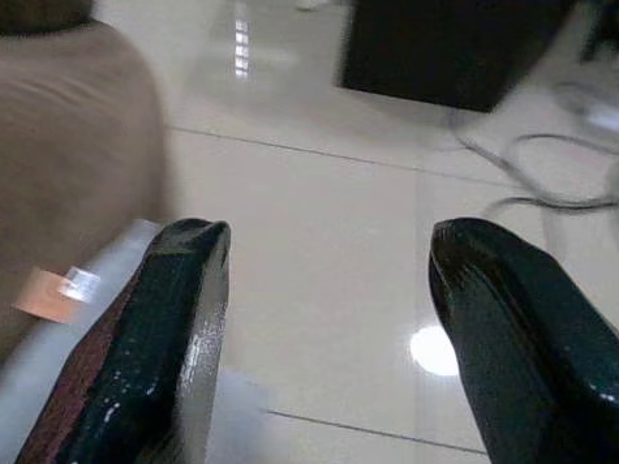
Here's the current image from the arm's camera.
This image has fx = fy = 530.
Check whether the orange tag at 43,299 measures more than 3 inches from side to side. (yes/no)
No.
